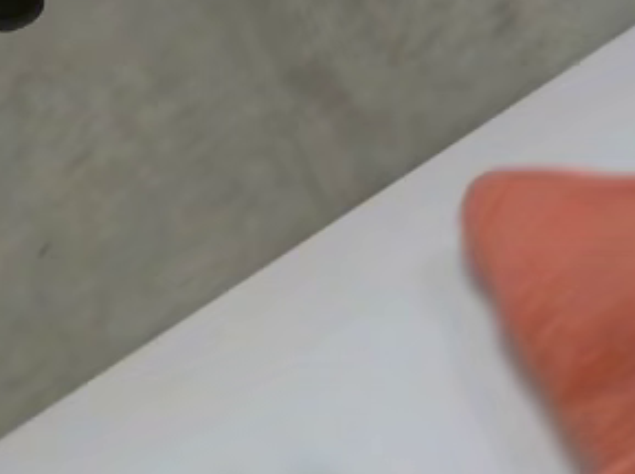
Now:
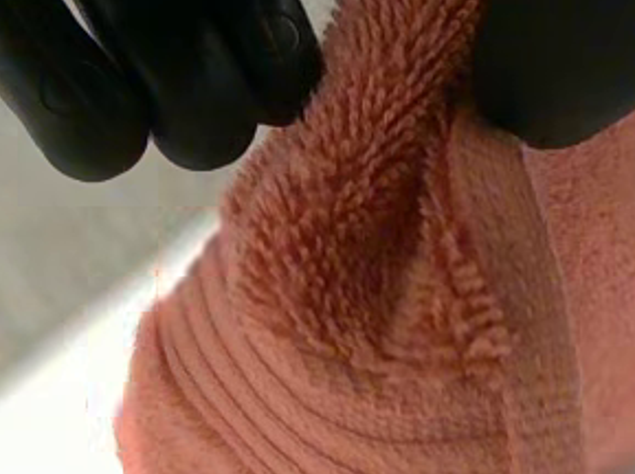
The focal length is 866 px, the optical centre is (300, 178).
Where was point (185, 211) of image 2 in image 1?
[21, 395]
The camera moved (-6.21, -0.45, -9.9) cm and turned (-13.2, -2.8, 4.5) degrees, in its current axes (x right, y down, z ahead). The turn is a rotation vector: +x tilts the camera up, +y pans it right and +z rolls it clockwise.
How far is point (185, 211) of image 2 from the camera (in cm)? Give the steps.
In image 1: (21, 395)
Lens distortion: small
Without the rotation = (21, 395) rotated by (13.2, 2.8, -4.5) degrees = (85, 208)
Shift in x = 85 - 185 = -100 px
Pixels from centre = 85 - 300 = -215 px
Depth = (focal length * move right - pixels from centre * move ahead) / shift = (866 * (-6.21) - (-215) * (-9.9)) / (-100) = (-5377.86 - 2128.5) / (-100) = -7506.36 / (-100) = 75.1 cm
